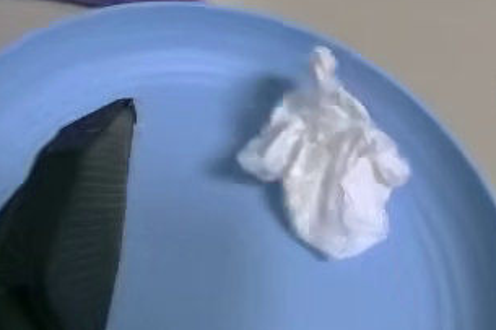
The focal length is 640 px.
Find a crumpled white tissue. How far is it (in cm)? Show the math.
Position in the image: (327, 161)
Edges: (283, 198), (374, 122)
Size in the image = √((374 - 283)² + (198 - 122)²) = 119 px
Actual size ≈ 4.3 cm
Depth = focal length × actual size / size in the image = 640 × 4.3 / 119 = 23.1 cm
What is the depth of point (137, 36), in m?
0.245
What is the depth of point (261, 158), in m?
0.225
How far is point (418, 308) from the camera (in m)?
0.215
